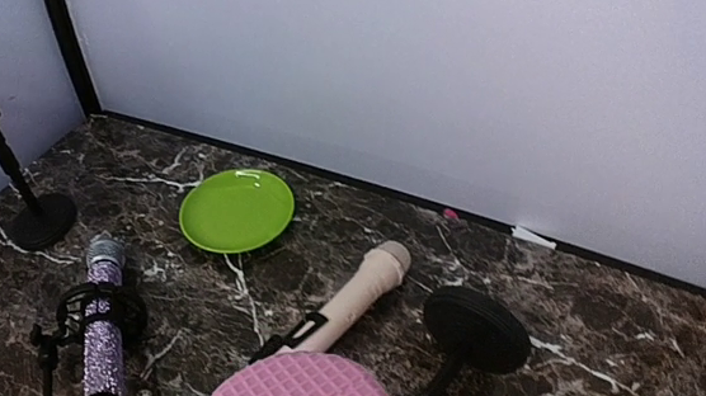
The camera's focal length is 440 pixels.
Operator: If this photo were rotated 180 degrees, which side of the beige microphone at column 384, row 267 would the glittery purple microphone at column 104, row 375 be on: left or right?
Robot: right
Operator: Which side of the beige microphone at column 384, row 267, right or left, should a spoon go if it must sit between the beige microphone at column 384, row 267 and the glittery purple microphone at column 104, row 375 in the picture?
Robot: left
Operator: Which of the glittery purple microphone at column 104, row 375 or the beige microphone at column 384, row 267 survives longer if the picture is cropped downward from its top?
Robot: the glittery purple microphone
